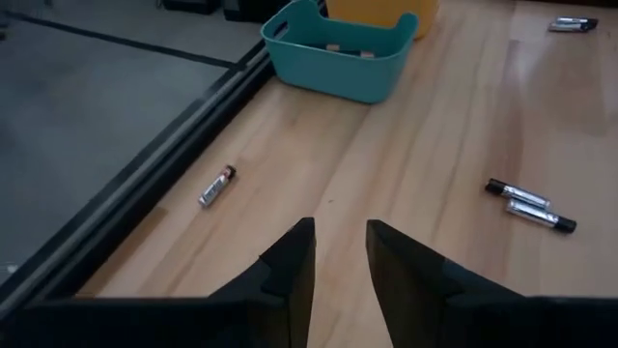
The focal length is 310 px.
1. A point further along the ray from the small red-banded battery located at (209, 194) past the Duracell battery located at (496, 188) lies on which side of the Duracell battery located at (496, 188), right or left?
right
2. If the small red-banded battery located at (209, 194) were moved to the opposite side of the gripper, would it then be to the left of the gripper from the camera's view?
no
